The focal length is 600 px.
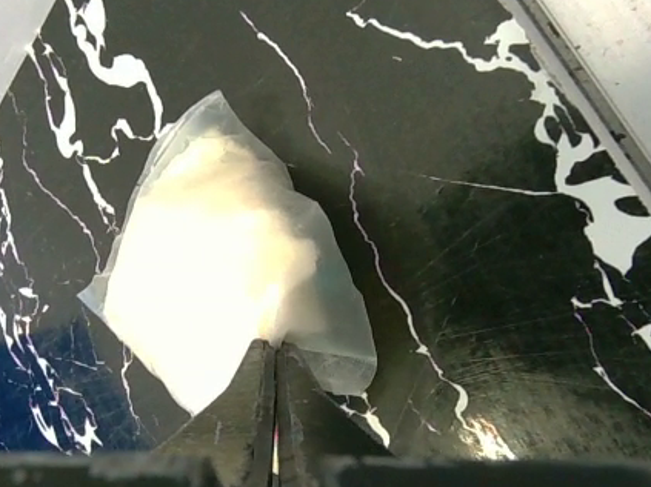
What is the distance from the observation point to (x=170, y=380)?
17.8 cm

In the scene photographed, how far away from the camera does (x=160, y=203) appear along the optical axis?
6.89 inches

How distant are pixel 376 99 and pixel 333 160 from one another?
0.84 inches

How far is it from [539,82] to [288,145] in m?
0.073

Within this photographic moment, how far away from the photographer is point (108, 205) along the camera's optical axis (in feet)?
0.783

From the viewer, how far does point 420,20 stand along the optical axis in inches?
6.20

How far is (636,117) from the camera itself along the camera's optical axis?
5.45 inches

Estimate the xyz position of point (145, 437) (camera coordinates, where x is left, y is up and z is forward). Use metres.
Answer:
(0.076, -0.082, 0.246)

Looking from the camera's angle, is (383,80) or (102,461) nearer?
(102,461)

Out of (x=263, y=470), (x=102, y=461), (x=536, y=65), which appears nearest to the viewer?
(x=102, y=461)

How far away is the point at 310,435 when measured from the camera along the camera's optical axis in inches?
3.34

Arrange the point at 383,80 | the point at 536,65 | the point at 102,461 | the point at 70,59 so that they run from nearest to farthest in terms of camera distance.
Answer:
the point at 102,461
the point at 536,65
the point at 383,80
the point at 70,59

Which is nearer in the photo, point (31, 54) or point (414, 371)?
point (414, 371)

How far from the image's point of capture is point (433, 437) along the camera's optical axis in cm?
16.9

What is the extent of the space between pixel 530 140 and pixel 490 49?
0.024 meters

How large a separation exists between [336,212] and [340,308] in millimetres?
33

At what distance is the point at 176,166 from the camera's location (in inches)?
7.12

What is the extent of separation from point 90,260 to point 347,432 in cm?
19.5

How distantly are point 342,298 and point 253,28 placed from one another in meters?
0.090

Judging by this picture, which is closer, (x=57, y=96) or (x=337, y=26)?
(x=337, y=26)

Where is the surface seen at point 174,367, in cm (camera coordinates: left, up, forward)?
(4.5, -3.7, 17.4)

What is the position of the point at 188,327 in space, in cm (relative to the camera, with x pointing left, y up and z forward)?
(3.9, -2.4, 16.6)

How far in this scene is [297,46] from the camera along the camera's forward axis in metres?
0.179
